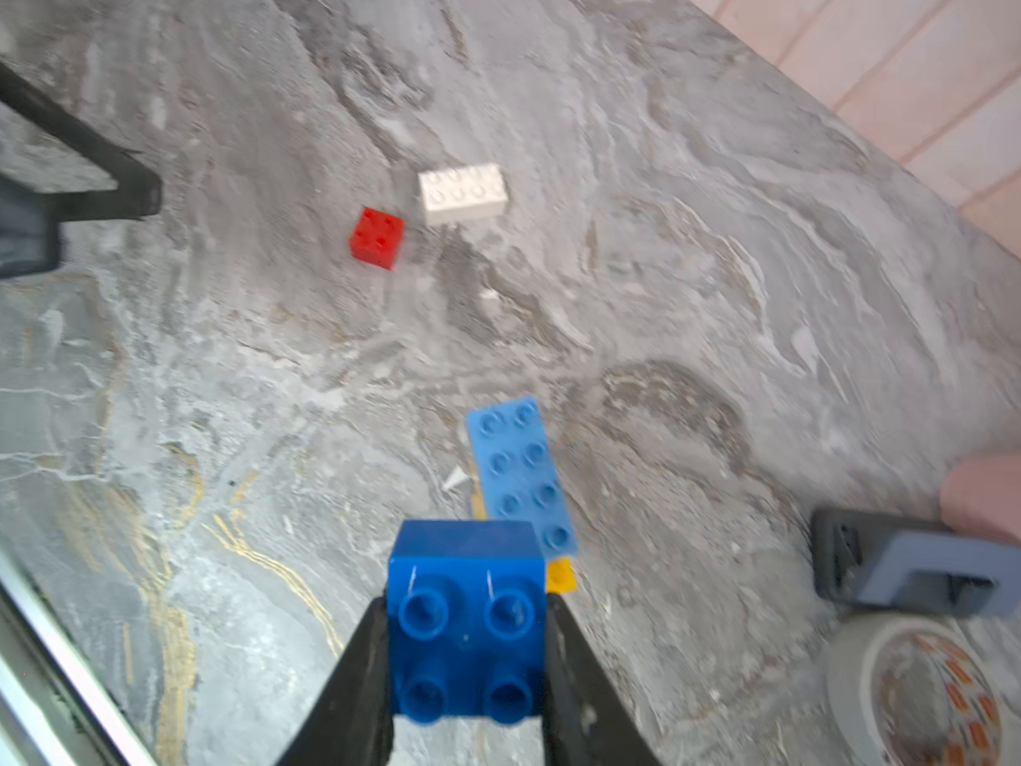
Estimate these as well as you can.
Wiping the photo from its right edge toward its left edge, which gets reached sooner, the white oblong eight-stud plastic brick near x=461, y=193 or the tape roll?
the tape roll
Making a two-panel strip of the red square four-stud plastic brick near x=376, y=237 and the tape roll arranged as they are in the photo, which panel goes on the right, the red square four-stud plastic brick near x=376, y=237 or the tape roll?
the tape roll
If this photo were flipped upside down, would the tape roll appear below the white oblong eight-stud plastic brick near x=461, y=193?
no
Sweeping upward from the bottom border of the picture, would the tape roll be reached before the red square four-stud plastic brick near x=376, y=237?
yes
